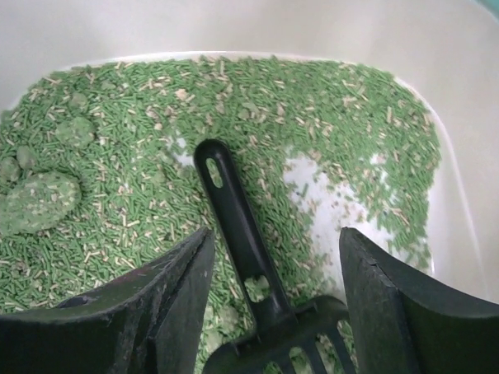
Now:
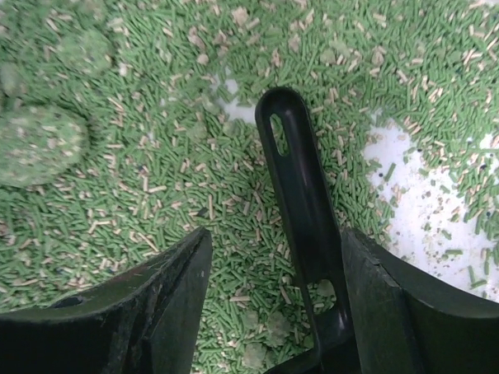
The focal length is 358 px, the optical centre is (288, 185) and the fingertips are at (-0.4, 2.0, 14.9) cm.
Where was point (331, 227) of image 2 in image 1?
[257, 237]
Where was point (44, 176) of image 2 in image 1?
[50, 222]
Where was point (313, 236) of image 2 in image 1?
[247, 244]
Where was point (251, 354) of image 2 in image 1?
[212, 341]
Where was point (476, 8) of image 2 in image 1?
[344, 68]
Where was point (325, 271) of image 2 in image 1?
[258, 269]
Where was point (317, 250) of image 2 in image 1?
[251, 254]
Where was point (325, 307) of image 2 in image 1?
[264, 298]
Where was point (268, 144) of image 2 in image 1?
[203, 180]
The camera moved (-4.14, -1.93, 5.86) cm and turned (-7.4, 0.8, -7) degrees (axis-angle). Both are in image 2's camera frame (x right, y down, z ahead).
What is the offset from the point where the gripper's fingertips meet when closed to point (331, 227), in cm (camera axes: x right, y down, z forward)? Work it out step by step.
Match in image 1: (257, 237)
Lens distortion: small
Corrected for the turn = (257, 237) rotated by (7.4, -0.8, 7) degrees = (249, 186)
Shift in x = 249 − 331 = -82 px
Pixels from centre = 249 − 288 = -39 px
Depth = (focal length × move right − pixels from centre × move ahead) / shift = (358 × (-4.14) − (-39) × 5.86) / (-82) = (-1482.12 − (-228.54)) / (-82) = -1253.58 / (-82) = 15.3 cm
Right of the camera = (x − centre x) × depth / focal length = (331 − 288) × 15.3 / 358 = 1.8 cm
Down from the camera = (y − centre y) × depth / focal length = (227 − 185) × 15.3 / 358 = 1.8 cm
From the fingertips = (right, down, depth) − fingertips = (1.8, 1.8, 15.3) − (-0.4, 2.0, 14.9) = (2.2, -0.2, 0.4) cm
Between the fingers? maybe
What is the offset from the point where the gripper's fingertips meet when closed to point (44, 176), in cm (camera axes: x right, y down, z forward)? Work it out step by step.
Match in image 1: (50, 222)
Lens distortion: small
Corrected for the turn = (50, 222) rotated by (7.4, -0.8, 7) degrees = (43, 146)
Shift in y = 146 − 176 = -30 px
Pixels from centre = 146 − 185 = -39 px
Depth = (focal length × move down − pixels from centre × move ahead) / shift = (358 × (-1.93) − (-39) × 5.86) / (-30) = (-690.94 − (-228.54)) / (-30) = -462.4 / (-30) = 15.4 cm
Right of the camera = (x − centre x) × depth / focal length = (44 − 288) × 15.4 / 358 = -10.5 cm
Down from the camera = (y − centre y) × depth / focal length = (176 − 185) × 15.4 / 358 = -0.4 cm
From the fingertips = (right, down, depth) − fingertips = (-10.5, -0.4, 15.4) − (-0.4, 2.0, 14.9) = (-10.1, -2.4, 0.5) cm
Between the fingers? no
